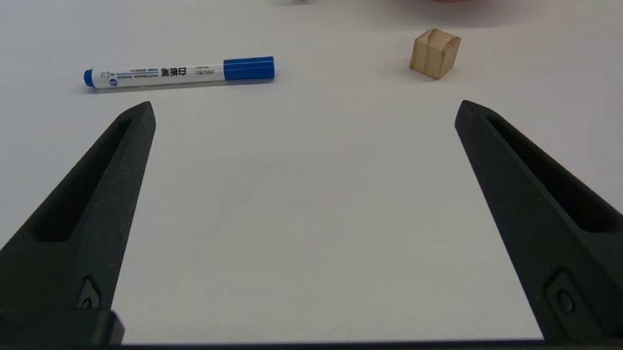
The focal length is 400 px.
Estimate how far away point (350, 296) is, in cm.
17.9
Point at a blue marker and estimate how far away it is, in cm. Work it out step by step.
Pixel: (240, 68)
Edges: (84, 79), (274, 67)
Apparent size = sqrt((274 - 84)^2 + (79 - 67)^2) = 190 px
Actual size ≈ 14.4 cm
Distance from the camera = focal length * actual size / apparent size = 400 * 14.4 / 190 = 30.3 cm
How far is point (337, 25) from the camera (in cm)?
36.6
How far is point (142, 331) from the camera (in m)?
0.17
